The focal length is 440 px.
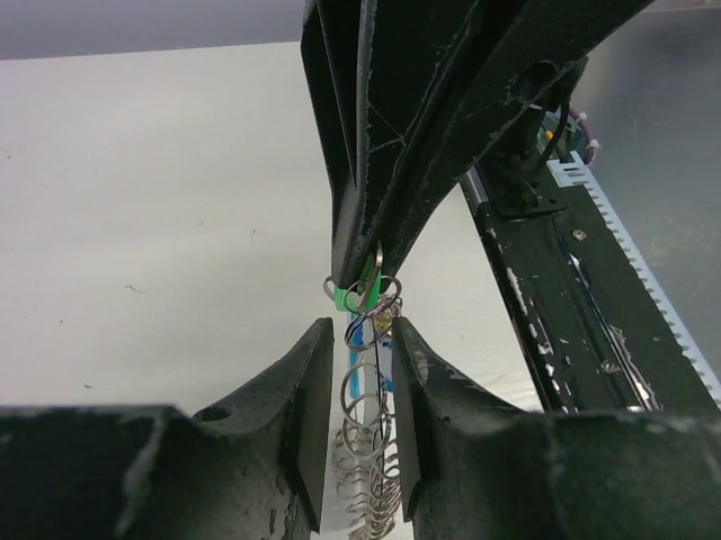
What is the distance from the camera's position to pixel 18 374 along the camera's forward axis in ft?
1.056

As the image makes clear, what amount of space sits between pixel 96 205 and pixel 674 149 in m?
0.600

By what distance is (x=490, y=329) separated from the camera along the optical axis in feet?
1.163

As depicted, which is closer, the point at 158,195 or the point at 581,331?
the point at 581,331

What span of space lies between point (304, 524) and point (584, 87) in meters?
0.599

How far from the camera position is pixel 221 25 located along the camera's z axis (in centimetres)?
60.7

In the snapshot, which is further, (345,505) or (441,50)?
(345,505)

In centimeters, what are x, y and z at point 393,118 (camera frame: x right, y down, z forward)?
(0.5, -3.0, 8.8)

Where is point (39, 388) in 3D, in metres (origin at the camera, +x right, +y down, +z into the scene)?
(-0.239, 0.087, 0.317)

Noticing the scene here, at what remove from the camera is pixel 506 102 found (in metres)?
0.087

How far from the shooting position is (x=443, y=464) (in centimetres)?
4.7

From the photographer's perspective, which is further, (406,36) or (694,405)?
(694,405)

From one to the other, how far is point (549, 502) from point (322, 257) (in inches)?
14.30

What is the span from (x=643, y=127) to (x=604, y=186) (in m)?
0.119

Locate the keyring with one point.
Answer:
(363, 456)

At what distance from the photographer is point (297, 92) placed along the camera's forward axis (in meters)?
0.516

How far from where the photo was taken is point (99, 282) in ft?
1.204

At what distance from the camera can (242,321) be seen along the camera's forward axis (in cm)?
35.1
